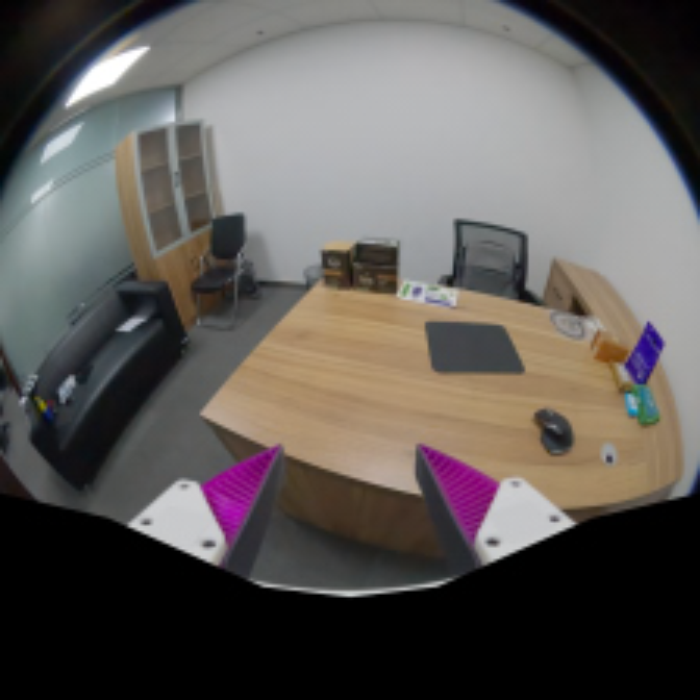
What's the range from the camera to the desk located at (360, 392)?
58.7 cm
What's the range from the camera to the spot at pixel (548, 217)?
139.6 cm
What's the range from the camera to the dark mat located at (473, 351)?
66.6 cm
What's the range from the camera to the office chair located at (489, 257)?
115.7 cm
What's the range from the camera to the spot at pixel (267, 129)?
159.0 cm
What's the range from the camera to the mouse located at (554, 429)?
41.6 cm
